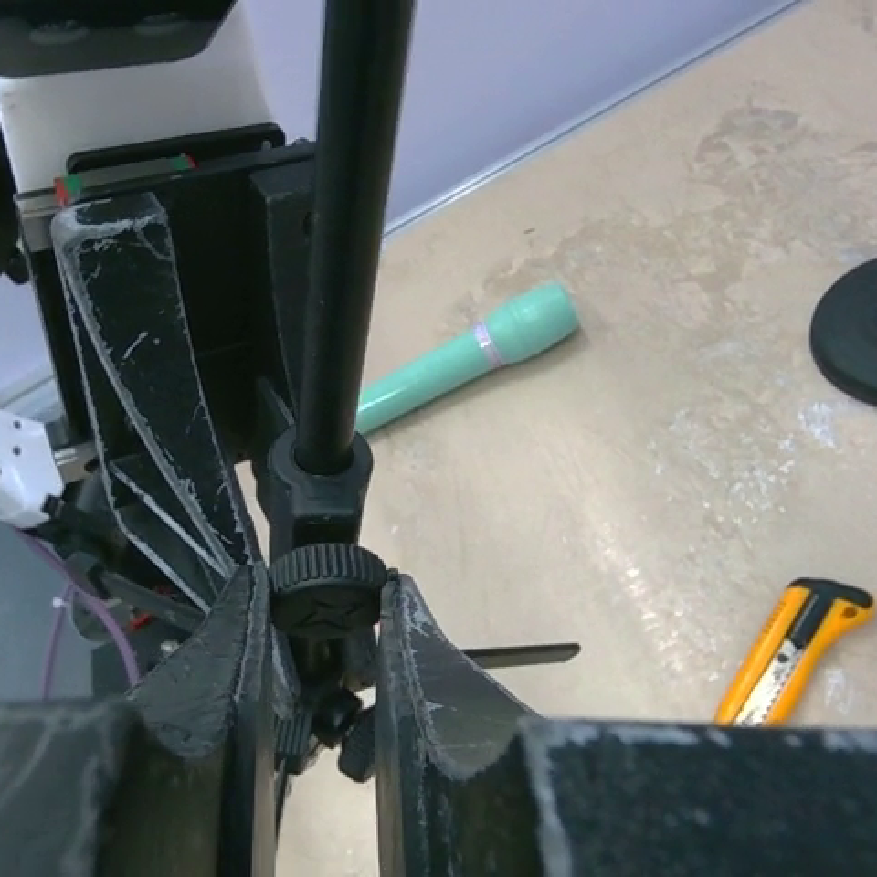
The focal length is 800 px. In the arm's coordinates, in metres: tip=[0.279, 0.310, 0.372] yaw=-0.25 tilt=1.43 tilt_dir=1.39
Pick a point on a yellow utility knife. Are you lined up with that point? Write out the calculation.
Yellow utility knife: at (824, 607)
Spot straight below the gripper: (639, 845)
Error right in the image ≈ 0.117 m
Error up in the image ≈ 0.102 m
Image right, in the arm's axes = (cos(yaw), sin(yaw)) = (cos(-0.25), sin(-0.25)) = (0.969, -0.247)
Image up, in the arm's axes = (-sin(yaw), cos(yaw)) = (0.247, 0.969)
Move = error right · image right + error up · image up = 0.117 · (0.969, -0.247) + 0.102 · (0.247, 0.969) = (0.139, 0.070) m
Target = tip + move = (0.279, 0.310) + (0.139, 0.070) = (0.418, 0.380) m
Length of the move = √(0.139² + 0.070²) = 0.156 m
Lined up (within 0.02 m)? 0.156 ≥ 0.02, so no
